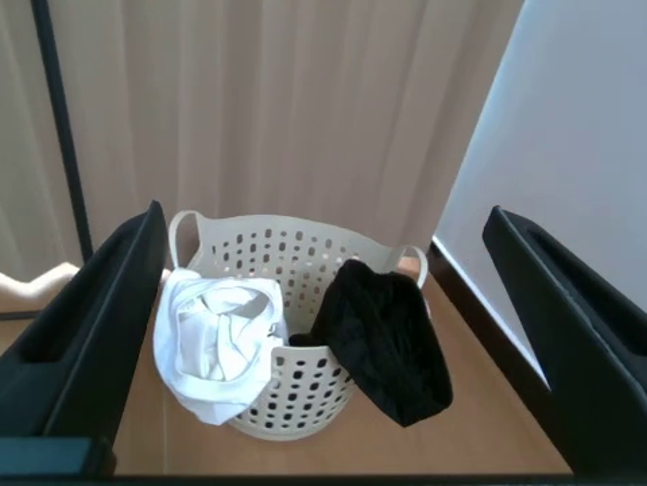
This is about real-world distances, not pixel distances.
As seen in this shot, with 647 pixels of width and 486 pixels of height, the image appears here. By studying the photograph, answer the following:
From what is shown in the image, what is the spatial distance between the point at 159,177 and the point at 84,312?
1.021 m

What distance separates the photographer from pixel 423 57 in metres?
1.111

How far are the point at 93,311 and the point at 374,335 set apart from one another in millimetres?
535

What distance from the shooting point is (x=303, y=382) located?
0.710m

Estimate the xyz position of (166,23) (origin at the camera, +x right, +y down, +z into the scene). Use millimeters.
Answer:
(-335, -468, 911)

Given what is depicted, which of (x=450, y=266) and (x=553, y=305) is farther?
(x=450, y=266)

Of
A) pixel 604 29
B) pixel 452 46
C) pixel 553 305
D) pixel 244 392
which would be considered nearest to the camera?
pixel 553 305

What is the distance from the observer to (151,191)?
3.544 feet

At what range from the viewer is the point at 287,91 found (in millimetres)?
1054

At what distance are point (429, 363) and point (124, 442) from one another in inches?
23.49

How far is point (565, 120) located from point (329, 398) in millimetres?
771

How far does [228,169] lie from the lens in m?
1.111

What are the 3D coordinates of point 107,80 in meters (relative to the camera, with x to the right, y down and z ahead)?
(-0.467, -0.351, 0.914)

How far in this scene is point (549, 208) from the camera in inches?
41.71

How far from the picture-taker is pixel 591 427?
0.409 feet

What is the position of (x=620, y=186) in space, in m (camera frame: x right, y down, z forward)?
(0.573, -0.108, 0.880)

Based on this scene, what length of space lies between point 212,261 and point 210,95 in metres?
0.401

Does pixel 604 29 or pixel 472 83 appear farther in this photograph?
pixel 472 83

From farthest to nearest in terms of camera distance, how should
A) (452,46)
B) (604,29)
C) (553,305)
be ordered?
(452,46)
(604,29)
(553,305)

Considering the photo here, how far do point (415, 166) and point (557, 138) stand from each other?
36.4 centimetres

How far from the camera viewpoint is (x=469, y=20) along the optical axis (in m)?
1.091

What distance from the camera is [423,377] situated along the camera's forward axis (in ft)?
1.982

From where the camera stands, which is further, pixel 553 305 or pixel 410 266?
pixel 410 266
